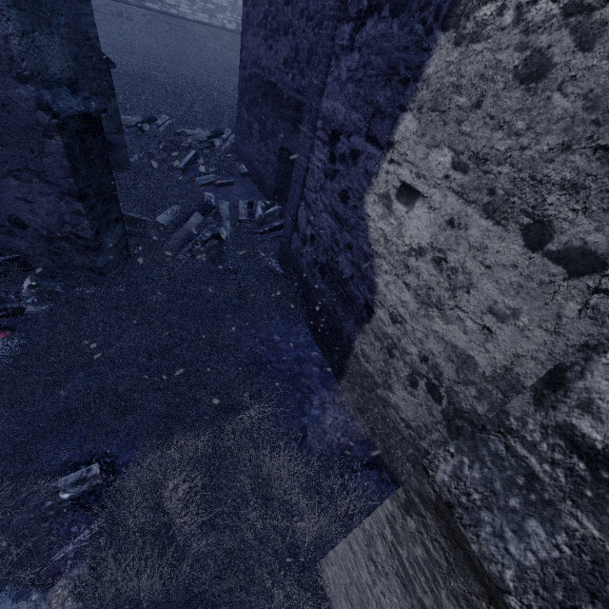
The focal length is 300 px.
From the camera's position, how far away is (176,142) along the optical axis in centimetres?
835

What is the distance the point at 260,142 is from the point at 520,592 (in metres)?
8.44

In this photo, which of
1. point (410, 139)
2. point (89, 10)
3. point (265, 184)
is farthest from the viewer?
point (265, 184)

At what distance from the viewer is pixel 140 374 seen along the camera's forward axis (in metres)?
3.05

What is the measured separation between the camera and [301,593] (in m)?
2.02

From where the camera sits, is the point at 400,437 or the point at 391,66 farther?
the point at 400,437

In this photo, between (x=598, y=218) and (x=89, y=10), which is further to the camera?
(x=89, y=10)

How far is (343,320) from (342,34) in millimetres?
2962

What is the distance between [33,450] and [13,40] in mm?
3343

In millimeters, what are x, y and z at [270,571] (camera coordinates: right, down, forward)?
(-240, 1899, 2166)

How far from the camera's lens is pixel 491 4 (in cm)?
178

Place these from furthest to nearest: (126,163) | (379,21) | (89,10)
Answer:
(126,163)
(89,10)
(379,21)

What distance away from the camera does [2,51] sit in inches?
98.3

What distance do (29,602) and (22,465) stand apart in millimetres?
871

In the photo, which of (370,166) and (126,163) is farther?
(126,163)

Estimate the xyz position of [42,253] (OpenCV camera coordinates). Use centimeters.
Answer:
(-325, -63, 378)

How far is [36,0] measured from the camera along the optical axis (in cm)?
254

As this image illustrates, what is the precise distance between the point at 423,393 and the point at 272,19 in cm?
744

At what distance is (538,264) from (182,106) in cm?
1497

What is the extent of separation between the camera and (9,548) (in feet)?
6.57

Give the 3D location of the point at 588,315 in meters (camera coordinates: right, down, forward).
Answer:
(1.42, 0.05, 1.53)

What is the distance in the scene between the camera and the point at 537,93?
1.62 metres

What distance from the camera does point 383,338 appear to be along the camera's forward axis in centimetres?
300
